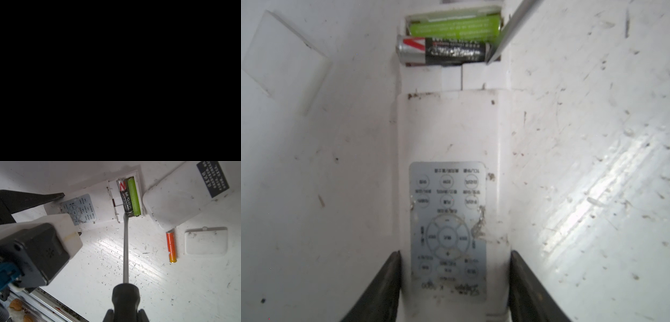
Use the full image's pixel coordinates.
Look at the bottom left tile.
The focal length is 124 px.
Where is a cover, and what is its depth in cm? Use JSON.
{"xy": [206, 241], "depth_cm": 15.6}
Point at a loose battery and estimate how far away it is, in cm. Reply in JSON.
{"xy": [171, 246], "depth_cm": 16.8}
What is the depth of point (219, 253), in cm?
16.1
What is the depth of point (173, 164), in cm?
14.6
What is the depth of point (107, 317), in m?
0.07
